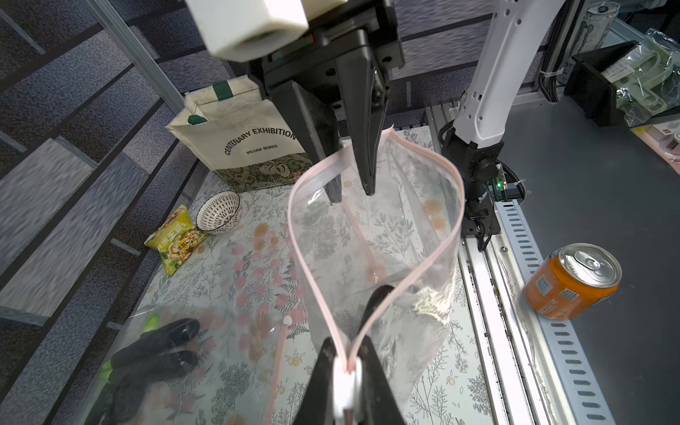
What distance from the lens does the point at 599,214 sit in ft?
1.379

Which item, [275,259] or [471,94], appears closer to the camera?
[471,94]

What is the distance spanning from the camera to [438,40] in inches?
22.55

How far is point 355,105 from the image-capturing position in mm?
139

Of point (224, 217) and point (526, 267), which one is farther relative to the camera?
point (224, 217)

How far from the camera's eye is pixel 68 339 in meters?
0.463

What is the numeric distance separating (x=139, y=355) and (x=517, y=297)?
64.9 cm

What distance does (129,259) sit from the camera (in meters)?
0.580

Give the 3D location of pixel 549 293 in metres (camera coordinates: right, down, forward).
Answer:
(0.270, 0.102, 0.314)

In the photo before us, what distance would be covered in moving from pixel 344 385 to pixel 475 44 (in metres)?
0.731

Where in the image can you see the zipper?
[296,253]

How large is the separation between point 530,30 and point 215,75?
0.719 metres

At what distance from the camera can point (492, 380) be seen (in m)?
0.335

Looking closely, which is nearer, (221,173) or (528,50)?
(528,50)

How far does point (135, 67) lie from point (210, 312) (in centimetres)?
64.2

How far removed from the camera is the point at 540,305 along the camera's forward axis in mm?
340

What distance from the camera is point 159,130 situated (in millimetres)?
688

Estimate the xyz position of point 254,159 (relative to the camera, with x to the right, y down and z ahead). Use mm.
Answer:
(-224, -122, 600)
